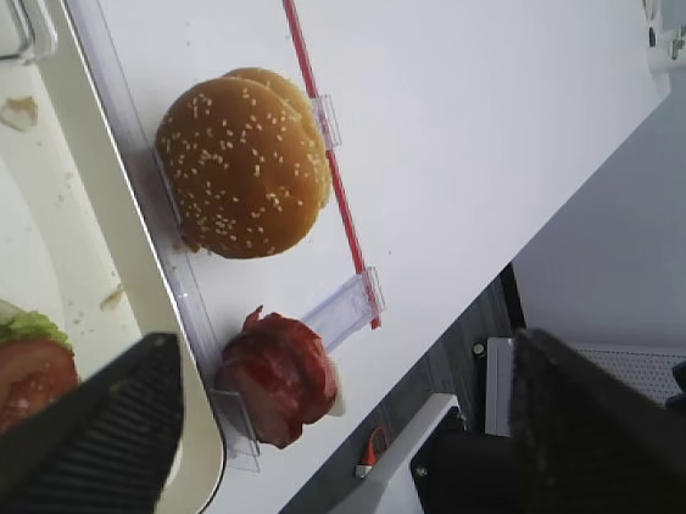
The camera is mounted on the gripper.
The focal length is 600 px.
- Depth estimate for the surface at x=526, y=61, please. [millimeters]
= 752
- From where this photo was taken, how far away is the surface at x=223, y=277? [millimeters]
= 359
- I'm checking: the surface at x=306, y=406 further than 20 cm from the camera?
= yes
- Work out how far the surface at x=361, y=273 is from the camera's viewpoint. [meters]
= 0.461
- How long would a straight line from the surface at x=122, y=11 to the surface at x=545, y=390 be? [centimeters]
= 29.7
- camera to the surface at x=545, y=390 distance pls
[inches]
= 4.1
